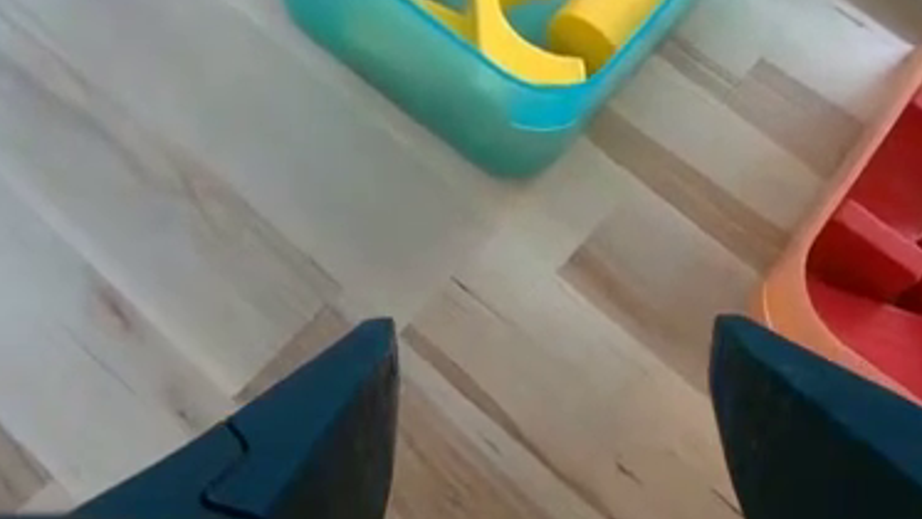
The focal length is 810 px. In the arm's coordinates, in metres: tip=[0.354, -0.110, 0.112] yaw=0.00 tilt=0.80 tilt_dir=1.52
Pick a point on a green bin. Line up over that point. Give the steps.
Green bin: at (527, 122)
Going straight down, the gripper lands at: (499, 475)
Error right in the image ≈ 0.004 m
Error up in the image ≈ 0.082 m
Image right, in the arm's axes = (cos(yaw), sin(yaw)) = (cos(0.00), sin(0.00)) = (1.000, 0.000)
Image up, in the arm's axes = (-sin(yaw), cos(yaw)) = (0.000, 1.000)
Move = error right × image right + error up × image up = 0.004 × (1.000, 0.000) + 0.082 × (0.000, 1.000) = (0.004, 0.082) m
Goal = tip + move = (0.354, -0.110) + (0.004, 0.082) = (0.358, -0.028) m
Length of the move = √(0.004² + 0.082²) = 0.082 m
Lined up to begin with (within 0.02 m)? 0.082 ≥ 0.02, so no
